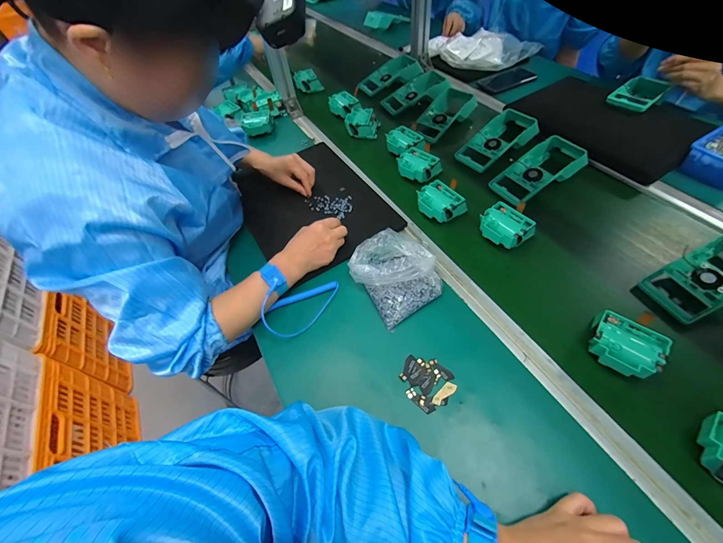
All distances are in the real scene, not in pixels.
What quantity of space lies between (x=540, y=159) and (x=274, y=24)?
579mm

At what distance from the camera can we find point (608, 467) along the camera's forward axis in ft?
1.140

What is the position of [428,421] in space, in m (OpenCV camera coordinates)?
(0.083, 0.187, 0.395)

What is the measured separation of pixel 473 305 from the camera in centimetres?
48.0

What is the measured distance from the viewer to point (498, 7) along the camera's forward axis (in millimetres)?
1182

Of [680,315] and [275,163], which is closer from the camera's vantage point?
[680,315]

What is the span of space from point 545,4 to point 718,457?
132.7 cm

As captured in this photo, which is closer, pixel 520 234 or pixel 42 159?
pixel 42 159

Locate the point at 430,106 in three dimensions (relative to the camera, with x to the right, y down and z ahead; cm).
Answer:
(17.5, -41.6, 80.4)

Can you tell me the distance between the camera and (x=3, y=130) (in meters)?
0.315

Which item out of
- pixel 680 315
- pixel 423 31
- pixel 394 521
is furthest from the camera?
pixel 423 31

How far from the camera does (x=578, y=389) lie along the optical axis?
1.326 feet

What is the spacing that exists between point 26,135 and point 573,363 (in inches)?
26.69

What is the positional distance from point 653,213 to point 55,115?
2.918ft

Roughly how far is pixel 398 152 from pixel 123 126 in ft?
1.634

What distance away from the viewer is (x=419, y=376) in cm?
42.6

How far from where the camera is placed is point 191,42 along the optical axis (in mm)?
340

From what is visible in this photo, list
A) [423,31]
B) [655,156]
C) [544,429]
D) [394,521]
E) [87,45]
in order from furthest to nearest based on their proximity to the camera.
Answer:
1. [423,31]
2. [655,156]
3. [544,429]
4. [87,45]
5. [394,521]

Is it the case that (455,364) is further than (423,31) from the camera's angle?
No

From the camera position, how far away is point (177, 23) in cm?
32.1

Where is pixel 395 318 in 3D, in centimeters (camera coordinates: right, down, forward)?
(5.0, 6.9, 46.8)

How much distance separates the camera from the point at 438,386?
41.6cm

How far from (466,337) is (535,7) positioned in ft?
4.124
